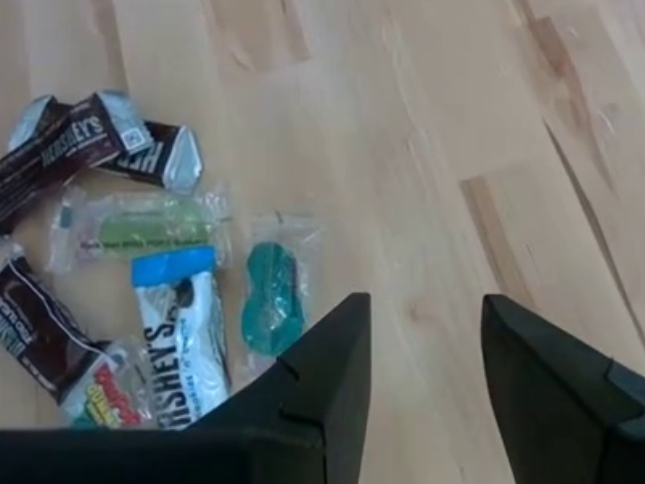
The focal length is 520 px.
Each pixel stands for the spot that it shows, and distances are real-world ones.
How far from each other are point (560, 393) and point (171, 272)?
6.80 inches

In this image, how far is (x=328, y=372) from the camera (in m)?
0.072

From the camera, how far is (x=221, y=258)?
0.722 feet

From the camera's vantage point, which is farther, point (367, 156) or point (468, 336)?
point (367, 156)

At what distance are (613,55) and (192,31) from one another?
0.640ft

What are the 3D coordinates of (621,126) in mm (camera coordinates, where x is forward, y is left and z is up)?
(204, -125, 49)

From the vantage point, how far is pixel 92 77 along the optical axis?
263 millimetres

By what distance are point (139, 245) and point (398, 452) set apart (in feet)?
0.429

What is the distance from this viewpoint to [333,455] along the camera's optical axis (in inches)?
2.42

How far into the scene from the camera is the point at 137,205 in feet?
0.737

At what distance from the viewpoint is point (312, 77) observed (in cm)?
23.9

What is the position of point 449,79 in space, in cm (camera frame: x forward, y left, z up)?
(22.5, -5.6, 7.2)

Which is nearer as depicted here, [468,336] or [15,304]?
[468,336]

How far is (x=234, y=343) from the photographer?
0.210 meters

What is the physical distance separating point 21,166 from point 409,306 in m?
0.175

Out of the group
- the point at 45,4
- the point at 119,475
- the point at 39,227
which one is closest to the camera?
the point at 119,475

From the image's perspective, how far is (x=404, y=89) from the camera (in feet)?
0.750

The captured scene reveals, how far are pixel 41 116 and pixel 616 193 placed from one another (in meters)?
0.254

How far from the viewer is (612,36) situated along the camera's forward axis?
215 mm

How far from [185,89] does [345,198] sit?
0.309ft

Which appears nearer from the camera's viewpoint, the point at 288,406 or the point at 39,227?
the point at 288,406

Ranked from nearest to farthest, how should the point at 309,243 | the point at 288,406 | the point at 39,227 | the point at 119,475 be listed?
the point at 119,475
the point at 288,406
the point at 309,243
the point at 39,227

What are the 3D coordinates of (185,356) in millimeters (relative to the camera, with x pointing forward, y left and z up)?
(202, 50, -42)
